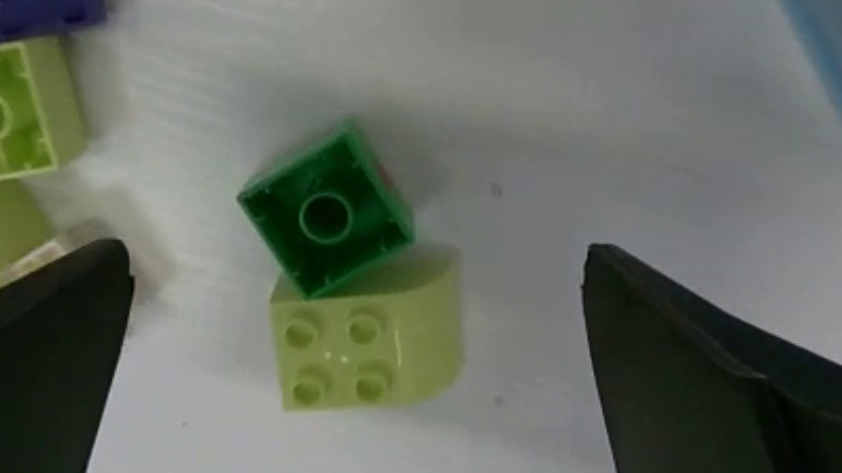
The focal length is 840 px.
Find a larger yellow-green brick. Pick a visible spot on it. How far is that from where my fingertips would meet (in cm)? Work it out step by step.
Where the fingertips would meet: at (352, 262), depth ≈ 14.9 cm
Larger yellow-green brick: at (378, 342), depth ≈ 21.1 cm
Forward = object depth - fingertip depth = 21.1 - 14.9 = 6.2 cm
Right of the fingertips ≈ 0.4 cm
Down from the fingertips ≈ 2.8 cm
Total distance = √(forward² + right² + down²) = √(6.2² + 0.4² + 2.8²) = 6.8 cm
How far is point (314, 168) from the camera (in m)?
0.201
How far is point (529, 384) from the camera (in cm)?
23.3
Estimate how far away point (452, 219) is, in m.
0.221
